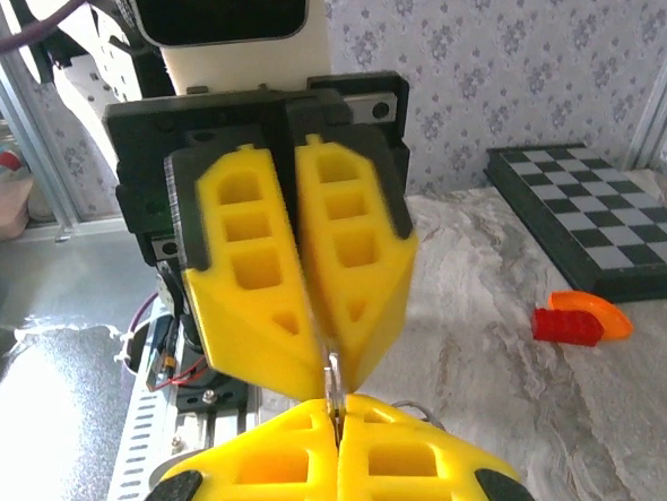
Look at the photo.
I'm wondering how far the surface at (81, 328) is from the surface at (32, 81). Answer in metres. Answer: 0.358 metres.
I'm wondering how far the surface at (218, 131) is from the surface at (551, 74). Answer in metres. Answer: 0.747 metres.
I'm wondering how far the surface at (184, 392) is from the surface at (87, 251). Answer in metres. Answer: 0.337 metres.
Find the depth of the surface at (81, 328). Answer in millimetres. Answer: 530 millimetres.
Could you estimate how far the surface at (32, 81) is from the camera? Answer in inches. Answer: 24.0 inches.
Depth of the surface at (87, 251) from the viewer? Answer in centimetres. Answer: 65.8 centimetres.
